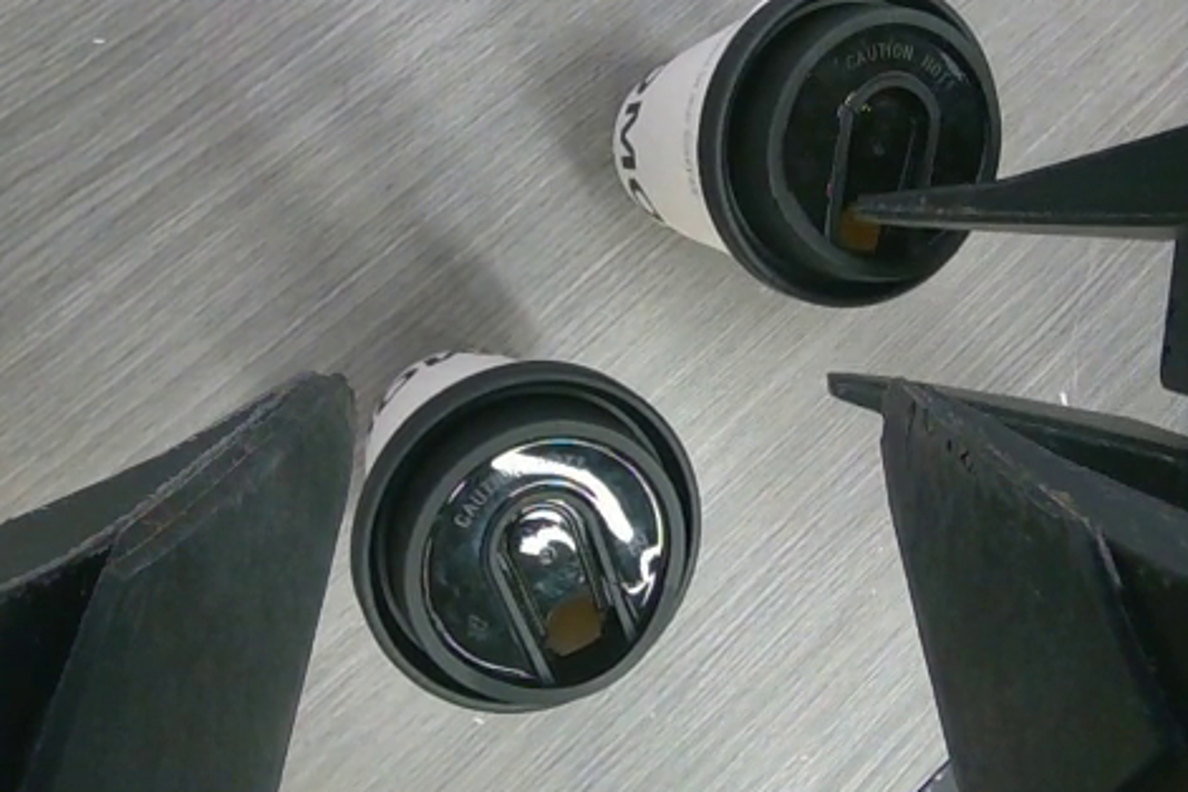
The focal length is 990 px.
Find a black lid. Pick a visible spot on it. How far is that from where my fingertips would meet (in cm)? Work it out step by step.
Where the fingertips would meet: at (615, 391), depth ≈ 14.9 cm
Black lid: at (525, 528), depth ≈ 23.5 cm
Forward = object depth − fingertip depth = 23.5 − 14.9 = 8.6 cm
Right of the fingertips ≈ -2.3 cm
Down from the fingertips ≈ 4.3 cm
Total distance = √(forward² + right² + down²) = √(8.6² + (-2.3)² + 4.3²) = 9.9 cm
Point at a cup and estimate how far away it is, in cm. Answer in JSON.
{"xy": [851, 87], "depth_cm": 24.9}
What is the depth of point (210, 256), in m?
0.317
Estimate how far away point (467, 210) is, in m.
0.344
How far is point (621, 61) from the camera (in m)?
0.359
